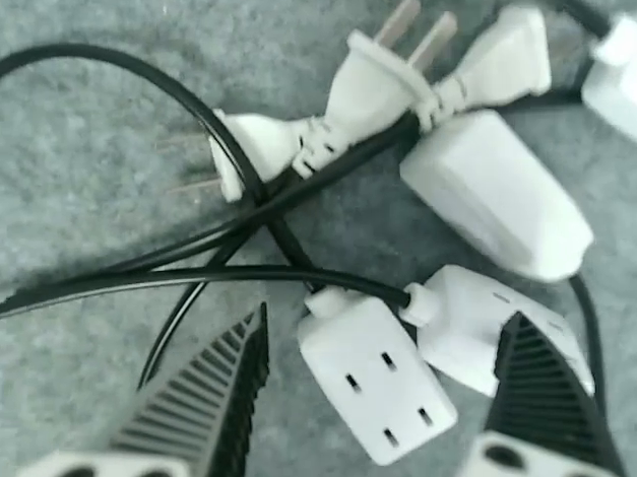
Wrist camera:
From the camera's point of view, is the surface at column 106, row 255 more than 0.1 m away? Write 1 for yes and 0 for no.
1
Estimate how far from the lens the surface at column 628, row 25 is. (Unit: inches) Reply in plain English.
The estimated depth of the surface at column 628, row 25 from the camera is 4.7 in.
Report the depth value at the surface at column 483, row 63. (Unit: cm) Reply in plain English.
The camera sees the surface at column 483, row 63 at a depth of 12.3 cm.
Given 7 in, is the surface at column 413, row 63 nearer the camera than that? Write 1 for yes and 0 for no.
1
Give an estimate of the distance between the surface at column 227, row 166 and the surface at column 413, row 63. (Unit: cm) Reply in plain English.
The segment joining the surface at column 227, row 166 and the surface at column 413, row 63 has a length of 5.8 cm.
